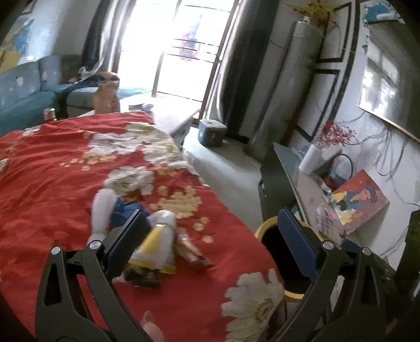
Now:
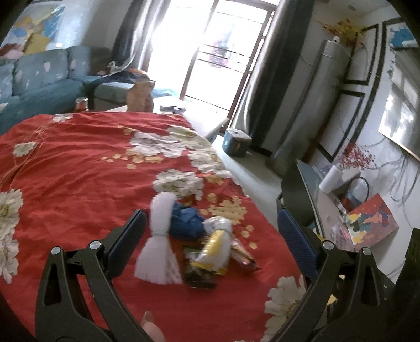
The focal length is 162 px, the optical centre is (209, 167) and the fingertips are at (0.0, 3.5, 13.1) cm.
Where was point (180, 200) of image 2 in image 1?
[124, 196]
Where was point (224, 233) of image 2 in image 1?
[165, 228]
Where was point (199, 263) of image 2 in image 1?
[137, 261]
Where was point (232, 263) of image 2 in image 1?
[180, 260]
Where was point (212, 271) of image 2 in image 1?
[156, 269]
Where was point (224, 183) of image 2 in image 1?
[177, 174]
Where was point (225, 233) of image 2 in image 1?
[165, 228]
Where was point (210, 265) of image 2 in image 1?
[151, 262]
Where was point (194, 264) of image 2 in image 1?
[132, 262]
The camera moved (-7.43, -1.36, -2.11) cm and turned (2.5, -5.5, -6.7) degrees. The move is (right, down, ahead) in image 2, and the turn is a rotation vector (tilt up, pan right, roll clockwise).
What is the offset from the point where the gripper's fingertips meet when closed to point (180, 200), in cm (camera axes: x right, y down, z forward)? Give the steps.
Match in image 1: (124, 196)
Lens distortion: too large to triangulate
Depth ≈ 28.4 cm
Right of the camera ≈ -5.3 cm
Down from the camera ≈ 5.9 cm
Offset = (right, down, depth) - fingertips = (-5.3, 5.9, 28.4) - (0.0, 3.5, 13.1) = (-5.3, 2.4, 15.3) cm
Between the fingers? no
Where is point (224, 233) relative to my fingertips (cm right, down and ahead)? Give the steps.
Match in image 1: (165, 228)
Lens distortion: too large to triangulate
Depth ≈ 22.9 cm
Right of the camera ≈ 2.2 cm
Down from the camera ≈ 9.9 cm
Offset = (right, down, depth) - fingertips = (2.2, 9.9, 22.9) - (0.0, 3.5, 13.1) = (2.2, 6.4, 9.8) cm
Between the fingers? no
